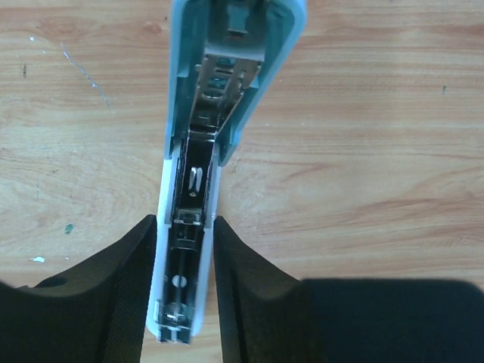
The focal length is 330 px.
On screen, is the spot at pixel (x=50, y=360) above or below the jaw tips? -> below
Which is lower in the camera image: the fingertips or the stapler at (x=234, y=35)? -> the fingertips
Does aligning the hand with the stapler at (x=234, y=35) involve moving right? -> yes
